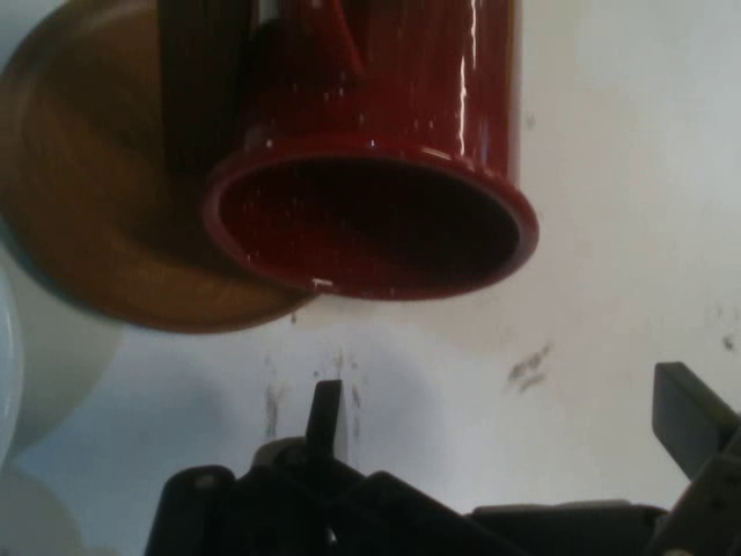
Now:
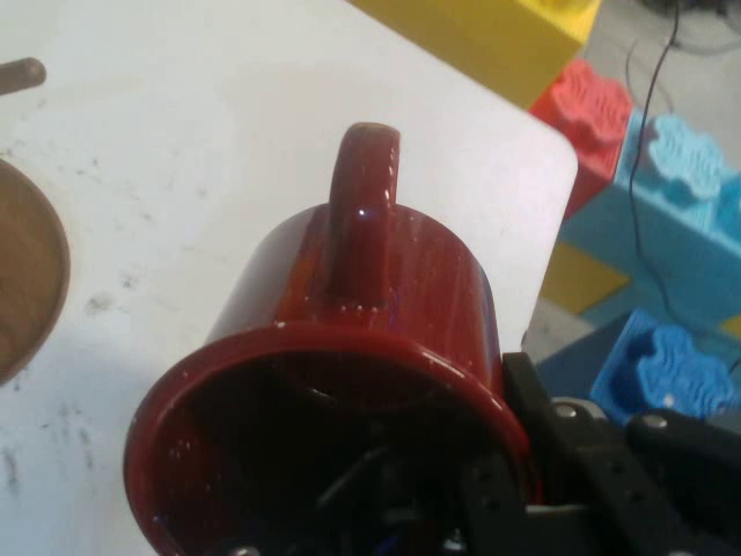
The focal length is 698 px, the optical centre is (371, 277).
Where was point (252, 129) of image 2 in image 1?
[605, 55]
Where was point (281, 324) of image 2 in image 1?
moved
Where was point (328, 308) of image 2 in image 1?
moved
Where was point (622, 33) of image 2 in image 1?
out of view
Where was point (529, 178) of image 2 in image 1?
out of view
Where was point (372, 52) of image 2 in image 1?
out of view
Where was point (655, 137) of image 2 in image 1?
out of view
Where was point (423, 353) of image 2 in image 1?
moved
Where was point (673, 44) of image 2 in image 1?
out of view
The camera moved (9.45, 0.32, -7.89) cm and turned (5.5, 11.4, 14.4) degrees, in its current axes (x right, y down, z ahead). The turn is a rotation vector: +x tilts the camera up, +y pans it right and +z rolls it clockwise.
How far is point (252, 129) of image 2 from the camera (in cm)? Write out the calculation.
Same point in image 1: (605, 55)
Lens distortion: small
With the camera's turn undone = (605, 55) rotated by (-5.5, -11.4, -14.4) degrees = (406, 102)
Shift in x = 406 - 252 = 154 px
Pixels from centre = 406 - 371 = 35 px
Depth = (focal length * move right - pixels from centre * move ahead) / shift = (698 * 9.45 - 35 * (-7.89)) / 154 = (6596.1 - (-276.15)) / 154 = 6872.25 / 154 = 44.6 cm
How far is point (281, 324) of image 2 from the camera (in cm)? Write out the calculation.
Same point in image 1: it moved, so can't triangulate
Depth by eye ~ 12.4 cm
